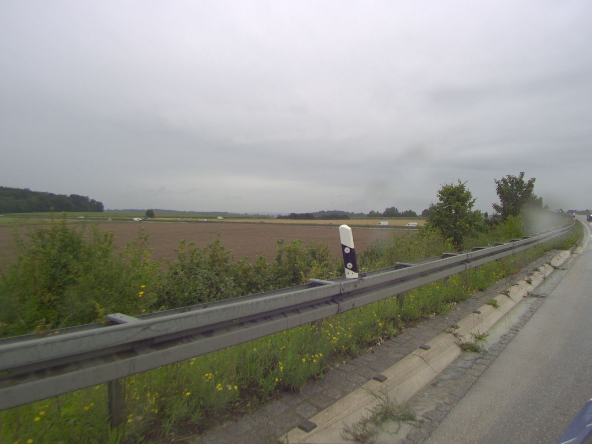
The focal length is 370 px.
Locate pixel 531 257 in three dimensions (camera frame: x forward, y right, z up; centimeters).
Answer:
(1146, 749, -108)

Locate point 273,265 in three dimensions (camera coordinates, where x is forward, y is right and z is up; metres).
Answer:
(10.27, -0.62, -1.17)

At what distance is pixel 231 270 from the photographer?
9232 millimetres

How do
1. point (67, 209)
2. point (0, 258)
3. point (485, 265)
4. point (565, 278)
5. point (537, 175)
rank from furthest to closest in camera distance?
point (537, 175) → point (565, 278) → point (485, 265) → point (67, 209) → point (0, 258)

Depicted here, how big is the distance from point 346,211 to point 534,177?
3604 cm

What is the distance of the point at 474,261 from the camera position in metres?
6.81

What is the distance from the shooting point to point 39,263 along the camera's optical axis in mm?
4779

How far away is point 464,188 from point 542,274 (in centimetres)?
1434

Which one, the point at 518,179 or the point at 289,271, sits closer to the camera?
the point at 289,271

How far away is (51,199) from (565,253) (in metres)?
16.5

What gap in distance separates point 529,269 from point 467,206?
12788 millimetres

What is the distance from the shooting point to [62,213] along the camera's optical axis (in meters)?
5.13

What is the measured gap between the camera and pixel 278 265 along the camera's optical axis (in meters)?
10.7

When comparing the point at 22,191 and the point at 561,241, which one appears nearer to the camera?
the point at 22,191

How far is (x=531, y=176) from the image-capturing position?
32.9 meters

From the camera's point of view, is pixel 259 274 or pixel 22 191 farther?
pixel 259 274

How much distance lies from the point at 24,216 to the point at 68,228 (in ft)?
1.69

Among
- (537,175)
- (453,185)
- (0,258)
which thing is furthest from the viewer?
(537,175)

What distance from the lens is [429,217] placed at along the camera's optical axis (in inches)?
905

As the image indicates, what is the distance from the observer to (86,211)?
5406 millimetres

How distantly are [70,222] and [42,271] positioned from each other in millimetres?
798

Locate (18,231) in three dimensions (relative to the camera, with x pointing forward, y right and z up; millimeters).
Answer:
(4729, -3472, -109)

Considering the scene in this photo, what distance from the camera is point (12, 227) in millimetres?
4811
